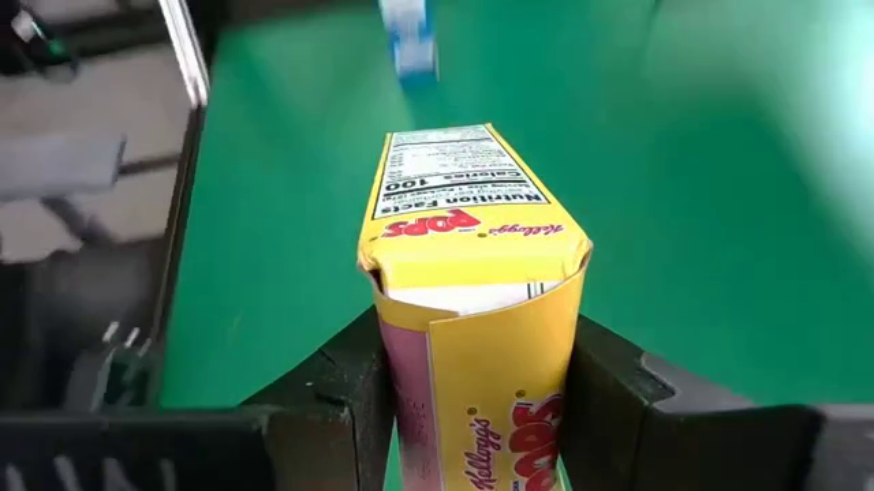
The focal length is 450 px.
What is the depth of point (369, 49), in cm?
47.8
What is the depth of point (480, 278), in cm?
7.0
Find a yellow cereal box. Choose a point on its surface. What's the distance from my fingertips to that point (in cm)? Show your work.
Where the fingertips would meet: at (476, 318), depth ≈ 10.9 cm
Yellow cereal box: at (474, 247), depth ≈ 7.1 cm
Ahead = object depth - fingertip depth = 7.1 - 10.9 = -3.8 cm
Right of the fingertips ≈ -0.4 cm
Down from the fingertips ≈ -1.8 cm
Total distance = sqrt(ahead^2 + right^2 + down^2) = sqrt((-3.8)^2 + (-0.4)^2 + (-1.8)^2) = 4.2 cm
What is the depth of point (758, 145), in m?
0.36
